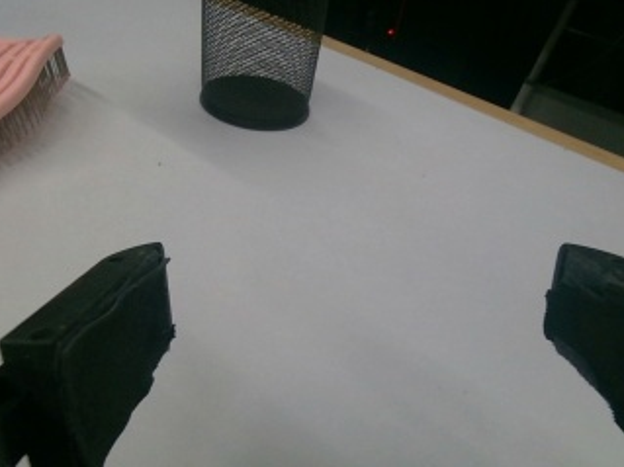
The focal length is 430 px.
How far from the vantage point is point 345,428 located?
150 millimetres

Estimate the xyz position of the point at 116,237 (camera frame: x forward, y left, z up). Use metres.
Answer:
(0.198, 0.090, -0.002)

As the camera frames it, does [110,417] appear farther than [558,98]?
No

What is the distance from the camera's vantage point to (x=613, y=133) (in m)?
1.43

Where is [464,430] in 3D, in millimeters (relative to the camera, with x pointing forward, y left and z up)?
(157, -57, -74)

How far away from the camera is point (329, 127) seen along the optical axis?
322 mm

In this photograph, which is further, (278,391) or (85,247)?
(85,247)

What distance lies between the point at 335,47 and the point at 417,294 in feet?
1.25

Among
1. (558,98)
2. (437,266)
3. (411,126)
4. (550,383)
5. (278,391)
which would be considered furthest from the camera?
(558,98)

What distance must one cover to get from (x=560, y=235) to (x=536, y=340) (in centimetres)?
9.9

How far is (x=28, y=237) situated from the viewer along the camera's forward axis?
0.620 feet

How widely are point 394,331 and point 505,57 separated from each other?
1598 mm

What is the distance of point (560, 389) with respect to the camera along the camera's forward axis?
178 millimetres

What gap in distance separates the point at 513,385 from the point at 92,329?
0.17 m

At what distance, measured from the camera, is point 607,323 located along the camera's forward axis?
0.240 ft

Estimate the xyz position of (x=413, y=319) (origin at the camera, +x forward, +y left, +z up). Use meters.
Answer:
(0.193, -0.047, -0.039)

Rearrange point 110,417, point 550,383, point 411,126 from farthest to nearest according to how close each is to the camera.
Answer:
1. point 411,126
2. point 550,383
3. point 110,417

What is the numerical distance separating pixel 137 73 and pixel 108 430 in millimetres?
327

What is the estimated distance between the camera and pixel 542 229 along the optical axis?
0.876 ft

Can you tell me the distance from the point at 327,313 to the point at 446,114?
27.0 centimetres

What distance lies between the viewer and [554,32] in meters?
1.35

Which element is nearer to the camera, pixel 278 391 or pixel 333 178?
pixel 278 391

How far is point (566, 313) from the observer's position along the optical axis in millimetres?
84
